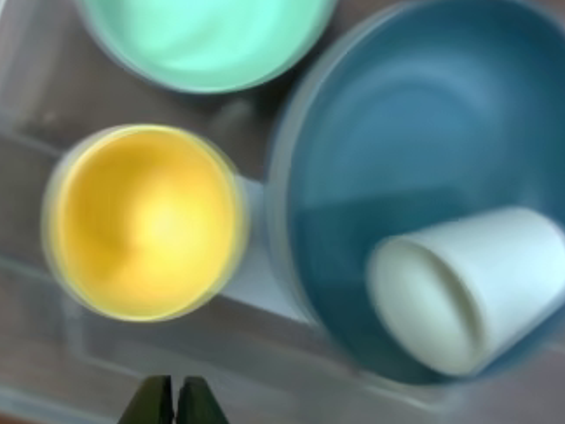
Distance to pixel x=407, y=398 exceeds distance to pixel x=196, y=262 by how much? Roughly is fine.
Roughly 16 centimeters.
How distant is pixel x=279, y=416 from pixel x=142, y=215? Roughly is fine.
Roughly 17 centimeters.
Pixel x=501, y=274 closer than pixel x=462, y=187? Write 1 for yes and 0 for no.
1
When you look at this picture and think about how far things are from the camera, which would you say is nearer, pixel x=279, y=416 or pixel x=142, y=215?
Pixel x=142, y=215.
